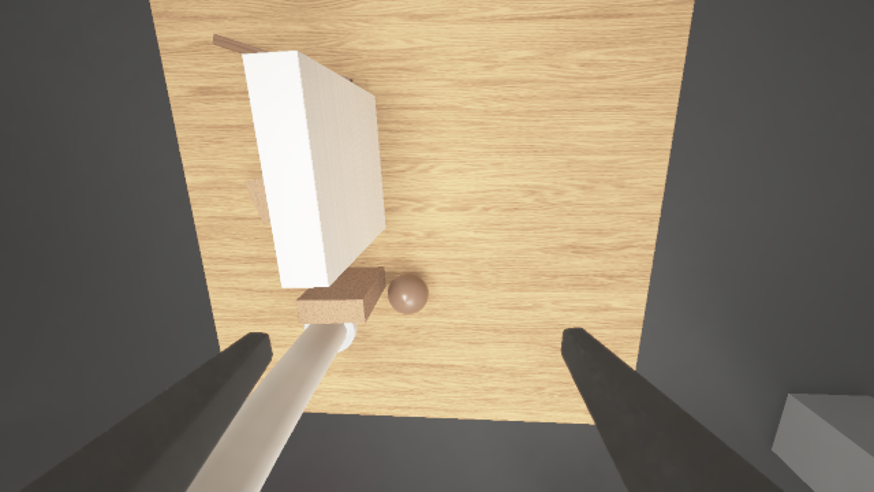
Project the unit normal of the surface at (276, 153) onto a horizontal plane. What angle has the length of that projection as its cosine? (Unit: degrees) 90°
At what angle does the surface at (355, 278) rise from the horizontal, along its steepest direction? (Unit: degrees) 90°
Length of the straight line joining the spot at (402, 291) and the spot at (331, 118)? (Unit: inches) 10.9 inches
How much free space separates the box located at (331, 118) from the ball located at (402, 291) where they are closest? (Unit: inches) 3.0 inches
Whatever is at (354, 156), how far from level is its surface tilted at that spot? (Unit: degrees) 90°
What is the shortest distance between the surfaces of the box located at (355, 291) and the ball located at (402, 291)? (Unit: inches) 0.4 inches
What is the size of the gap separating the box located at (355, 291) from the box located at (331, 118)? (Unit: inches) 2.6 inches
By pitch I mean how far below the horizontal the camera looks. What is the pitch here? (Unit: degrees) 74°
